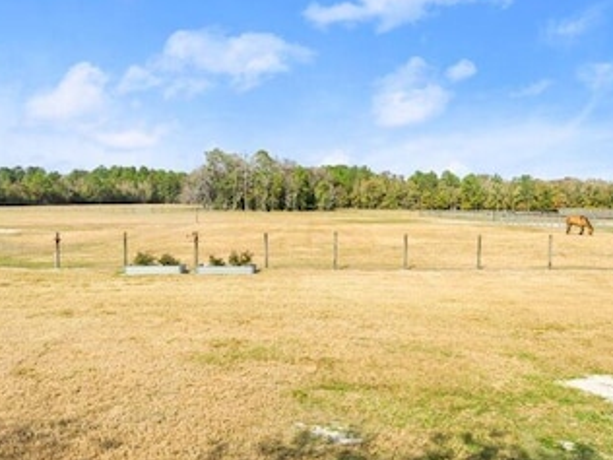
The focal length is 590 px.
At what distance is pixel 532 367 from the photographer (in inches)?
333

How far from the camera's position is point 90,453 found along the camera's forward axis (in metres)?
5.33

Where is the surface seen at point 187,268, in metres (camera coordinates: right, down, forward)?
(-3.79, 1.23, 18.64)

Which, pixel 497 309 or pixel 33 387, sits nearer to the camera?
pixel 33 387

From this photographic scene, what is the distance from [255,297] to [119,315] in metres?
3.40

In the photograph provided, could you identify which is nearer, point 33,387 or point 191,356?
point 33,387

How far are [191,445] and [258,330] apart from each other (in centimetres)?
498

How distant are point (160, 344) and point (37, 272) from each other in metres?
10.6

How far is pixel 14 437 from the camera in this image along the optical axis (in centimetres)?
565

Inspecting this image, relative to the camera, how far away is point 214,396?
6938mm

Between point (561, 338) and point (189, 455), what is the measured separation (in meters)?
7.41

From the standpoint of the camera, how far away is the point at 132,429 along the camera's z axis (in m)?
5.90

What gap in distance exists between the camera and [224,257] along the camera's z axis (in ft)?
83.5

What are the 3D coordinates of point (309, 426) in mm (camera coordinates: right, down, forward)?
(25, 2019, 6144)

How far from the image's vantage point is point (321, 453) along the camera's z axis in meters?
5.45

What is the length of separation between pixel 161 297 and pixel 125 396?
7.17 metres

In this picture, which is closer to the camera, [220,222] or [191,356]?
[191,356]

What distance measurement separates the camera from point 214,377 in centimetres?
771

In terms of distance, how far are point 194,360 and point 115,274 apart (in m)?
10.6

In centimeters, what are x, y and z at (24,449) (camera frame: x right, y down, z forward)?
(-257, 199, 540)

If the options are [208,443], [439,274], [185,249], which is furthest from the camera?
[185,249]

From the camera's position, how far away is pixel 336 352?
9137 millimetres

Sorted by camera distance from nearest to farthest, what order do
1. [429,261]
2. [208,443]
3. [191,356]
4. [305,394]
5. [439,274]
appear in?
[208,443] < [305,394] < [191,356] < [439,274] < [429,261]
